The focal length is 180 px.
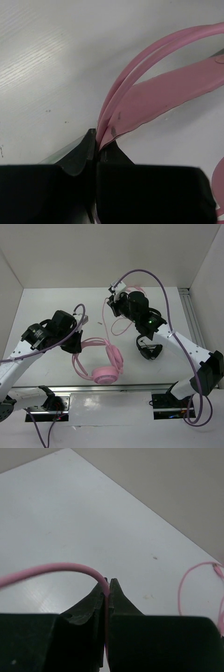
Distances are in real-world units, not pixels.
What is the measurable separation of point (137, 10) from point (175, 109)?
0.708 feet

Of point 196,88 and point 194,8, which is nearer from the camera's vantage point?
point 196,88

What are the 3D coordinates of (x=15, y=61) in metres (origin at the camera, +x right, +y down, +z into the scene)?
(-0.167, -0.087, 0.315)

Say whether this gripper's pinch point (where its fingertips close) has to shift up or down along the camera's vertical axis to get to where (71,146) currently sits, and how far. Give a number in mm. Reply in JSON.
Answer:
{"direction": "down", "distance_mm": 55}

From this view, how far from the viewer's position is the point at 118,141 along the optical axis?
401 millimetres

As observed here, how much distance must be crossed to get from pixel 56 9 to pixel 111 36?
10.3 cm

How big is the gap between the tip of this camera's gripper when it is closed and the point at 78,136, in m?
0.25

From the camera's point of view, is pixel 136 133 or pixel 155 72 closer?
pixel 155 72

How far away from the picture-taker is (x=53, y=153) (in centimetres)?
38.3

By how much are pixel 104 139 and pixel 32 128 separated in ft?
0.95

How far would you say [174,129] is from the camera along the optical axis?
42.2 cm

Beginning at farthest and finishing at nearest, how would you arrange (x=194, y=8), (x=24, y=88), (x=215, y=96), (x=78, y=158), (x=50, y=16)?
(x=215, y=96)
(x=194, y=8)
(x=24, y=88)
(x=50, y=16)
(x=78, y=158)

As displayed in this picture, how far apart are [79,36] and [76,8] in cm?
4.4

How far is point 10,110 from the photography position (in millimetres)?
338

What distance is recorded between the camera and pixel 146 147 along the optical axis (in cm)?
42.2

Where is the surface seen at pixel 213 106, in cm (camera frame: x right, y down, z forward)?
(23.4, -1.3, 42.5)

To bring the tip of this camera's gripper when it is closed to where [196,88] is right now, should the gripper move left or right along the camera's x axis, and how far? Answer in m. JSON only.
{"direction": "right", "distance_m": 0.054}

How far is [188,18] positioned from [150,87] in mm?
323

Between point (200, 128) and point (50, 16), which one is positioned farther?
point (200, 128)

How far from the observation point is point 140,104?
0.345ft

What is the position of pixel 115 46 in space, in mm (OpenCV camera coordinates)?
(7, -122, 345)

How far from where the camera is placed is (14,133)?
1.157ft

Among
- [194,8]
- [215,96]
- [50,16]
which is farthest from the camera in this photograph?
[215,96]

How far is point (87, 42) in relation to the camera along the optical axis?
1.087ft

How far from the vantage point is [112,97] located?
0.11m

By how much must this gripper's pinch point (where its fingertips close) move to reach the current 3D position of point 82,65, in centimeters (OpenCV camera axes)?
(-4.6, -10.4, 19.3)

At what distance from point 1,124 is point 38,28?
19.0cm
